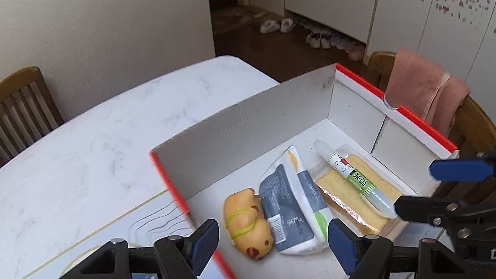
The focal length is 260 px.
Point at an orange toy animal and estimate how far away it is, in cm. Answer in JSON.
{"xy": [248, 229], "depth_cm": 26.8}
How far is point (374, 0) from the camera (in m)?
1.568
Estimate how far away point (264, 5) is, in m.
2.552
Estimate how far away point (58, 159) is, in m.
0.375
